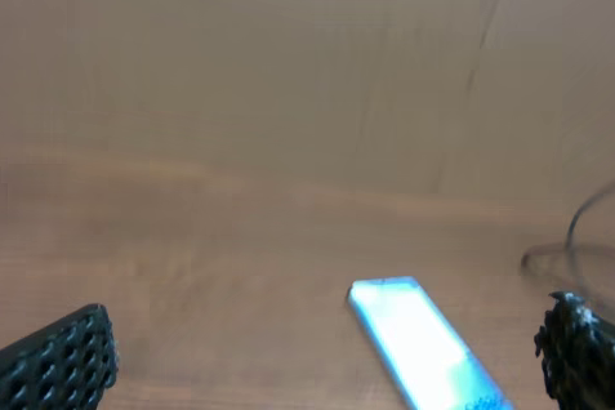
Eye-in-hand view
Must the jaws be moved left so they line up with the phone at (445, 382)? (yes/no)
Answer: no
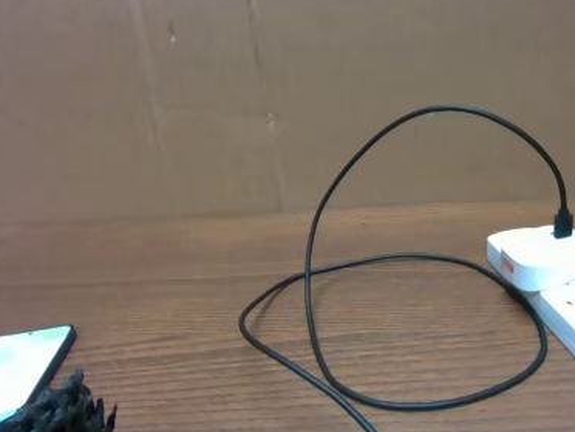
Must the jaws be moved left so they line up with the phone at (13, 367)? (yes/no)
Answer: yes
